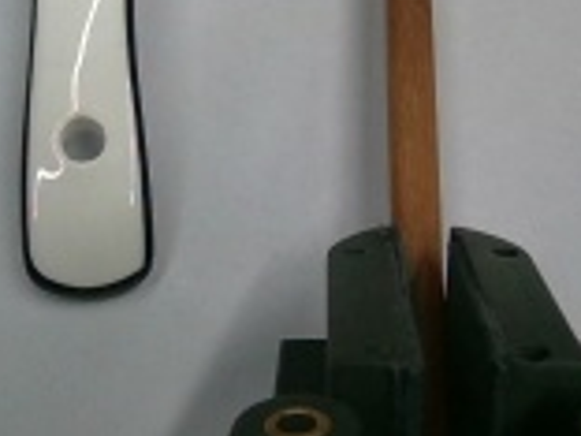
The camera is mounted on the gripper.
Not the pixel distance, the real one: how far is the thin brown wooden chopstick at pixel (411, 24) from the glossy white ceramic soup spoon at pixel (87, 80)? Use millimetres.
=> 52
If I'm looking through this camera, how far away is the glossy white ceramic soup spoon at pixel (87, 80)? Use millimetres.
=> 117
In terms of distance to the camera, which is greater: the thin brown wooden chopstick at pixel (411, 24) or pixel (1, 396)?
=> thin brown wooden chopstick at pixel (411, 24)
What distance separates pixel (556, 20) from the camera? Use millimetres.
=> 145
